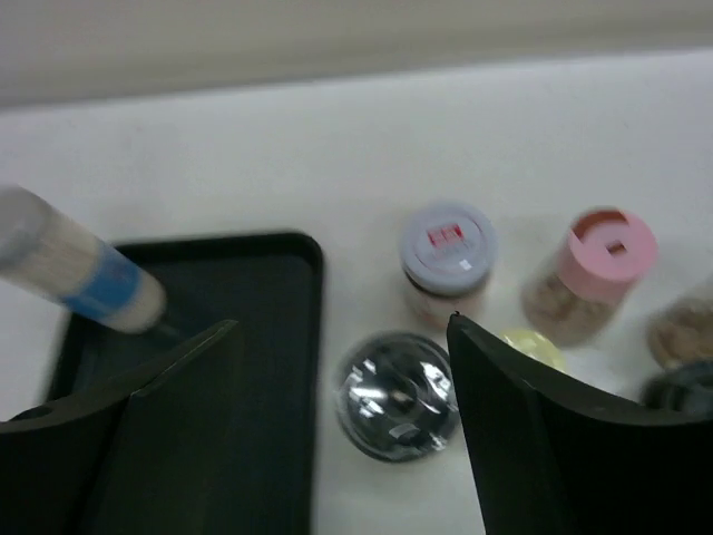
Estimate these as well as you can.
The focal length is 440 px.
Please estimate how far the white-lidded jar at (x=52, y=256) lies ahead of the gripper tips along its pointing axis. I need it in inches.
Along the tool axis, the white-lidded jar at (x=52, y=256) sits beyond the tool tip by 4.6 inches.
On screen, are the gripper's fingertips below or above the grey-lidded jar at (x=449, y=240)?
In the photo, the gripper's fingertips are below the grey-lidded jar at (x=449, y=240).
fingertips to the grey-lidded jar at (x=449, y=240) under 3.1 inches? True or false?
False
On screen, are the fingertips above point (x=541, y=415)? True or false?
True.
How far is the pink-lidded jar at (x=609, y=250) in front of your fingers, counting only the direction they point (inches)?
The pink-lidded jar at (x=609, y=250) lies ahead of the gripper tips, along the gripper axis, by 3.4 inches.
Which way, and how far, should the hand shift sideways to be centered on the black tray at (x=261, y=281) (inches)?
The left/right displacement of the black tray relative to the tool tip is 3.2 inches left.
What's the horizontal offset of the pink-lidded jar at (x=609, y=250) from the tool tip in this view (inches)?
The off-center distance of the pink-lidded jar at (x=609, y=250) from the gripper centerline is 5.8 inches right.
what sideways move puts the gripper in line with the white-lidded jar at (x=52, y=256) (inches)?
The horizontal offset in the image from the tool tip to the white-lidded jar at (x=52, y=256) is 7.9 inches left.
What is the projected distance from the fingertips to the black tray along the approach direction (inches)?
Along where the gripper points, the separation between its tips and the black tray is 6.7 inches.
